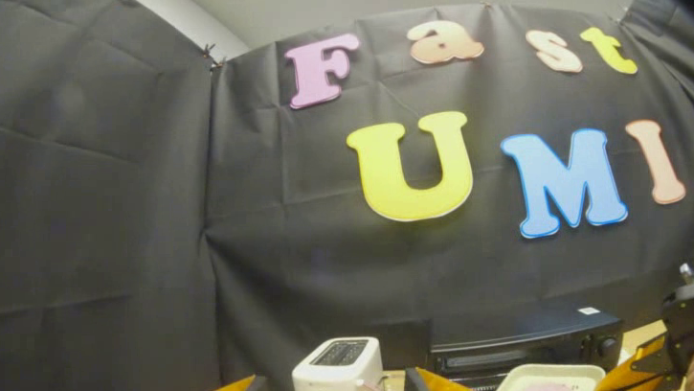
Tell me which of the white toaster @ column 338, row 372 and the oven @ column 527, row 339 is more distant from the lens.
The white toaster, I'd say.
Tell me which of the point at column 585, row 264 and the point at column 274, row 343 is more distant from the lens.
The point at column 274, row 343, I'd say.
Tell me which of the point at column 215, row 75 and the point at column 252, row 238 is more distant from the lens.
The point at column 215, row 75, I'd say.
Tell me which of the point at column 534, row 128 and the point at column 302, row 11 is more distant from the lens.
The point at column 302, row 11, I'd say.
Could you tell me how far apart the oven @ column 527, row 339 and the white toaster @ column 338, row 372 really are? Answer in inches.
The distance is about 12.1 in.
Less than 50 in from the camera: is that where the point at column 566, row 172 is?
Yes
